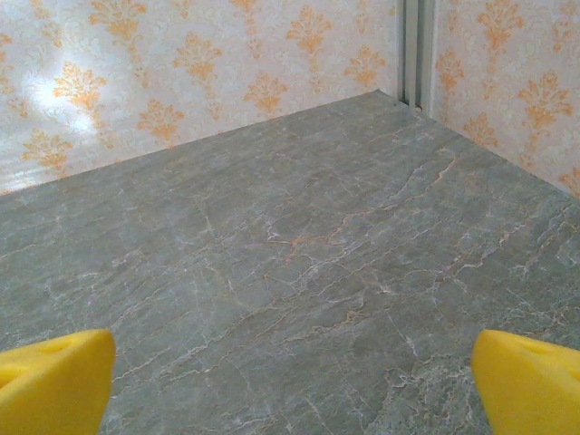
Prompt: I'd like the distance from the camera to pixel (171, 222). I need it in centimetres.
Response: 32.9 cm

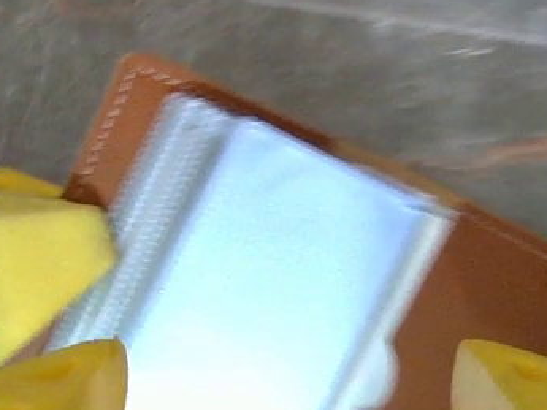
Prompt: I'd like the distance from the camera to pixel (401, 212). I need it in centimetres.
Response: 15.5 cm

